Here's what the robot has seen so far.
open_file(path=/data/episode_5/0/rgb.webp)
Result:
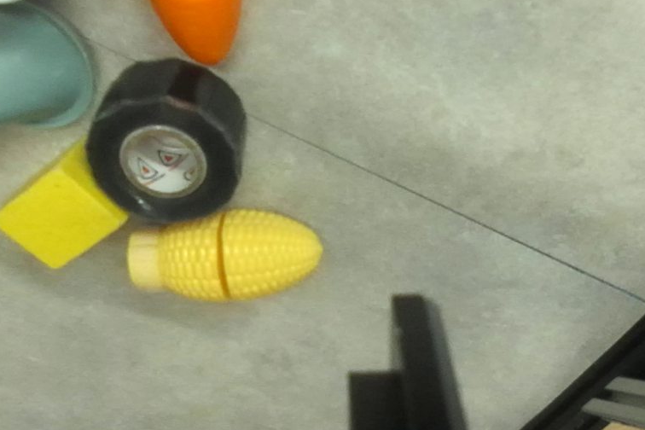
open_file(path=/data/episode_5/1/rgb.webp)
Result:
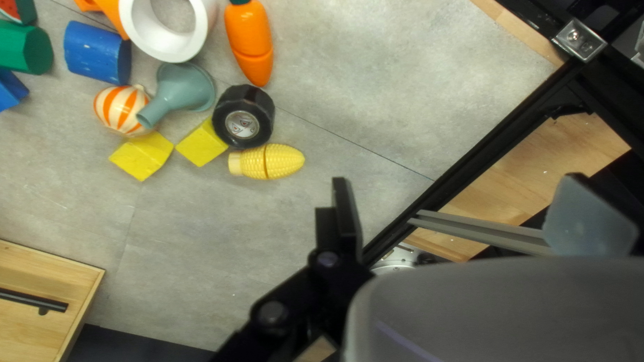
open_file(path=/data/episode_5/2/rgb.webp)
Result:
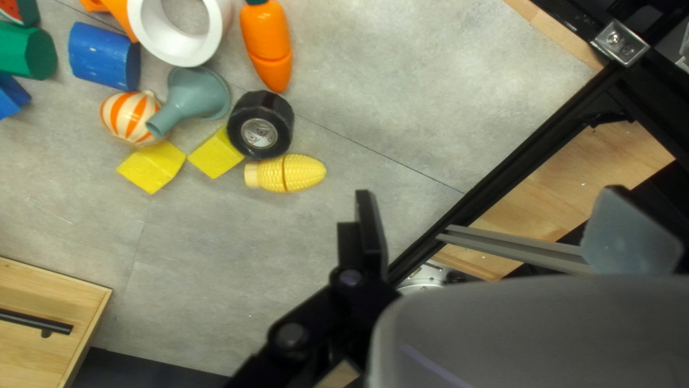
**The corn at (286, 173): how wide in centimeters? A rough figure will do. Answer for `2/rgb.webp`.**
4

